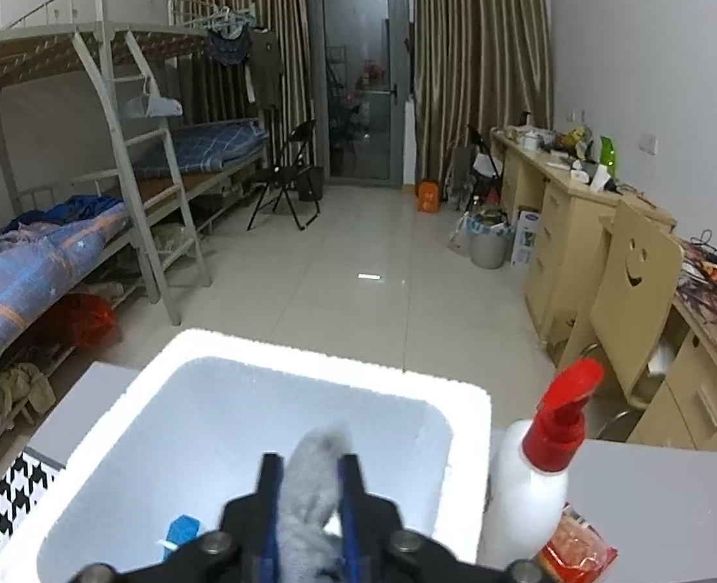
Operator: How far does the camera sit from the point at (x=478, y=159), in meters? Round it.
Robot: 2.76 m.
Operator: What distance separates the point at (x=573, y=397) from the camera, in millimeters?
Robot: 130 mm.
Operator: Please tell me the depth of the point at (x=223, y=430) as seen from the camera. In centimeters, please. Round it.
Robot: 21 cm.
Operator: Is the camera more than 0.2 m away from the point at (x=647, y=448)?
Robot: Yes.
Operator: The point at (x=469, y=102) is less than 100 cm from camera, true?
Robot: No.
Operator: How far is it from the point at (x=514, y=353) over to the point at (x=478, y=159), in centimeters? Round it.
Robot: 167 cm.
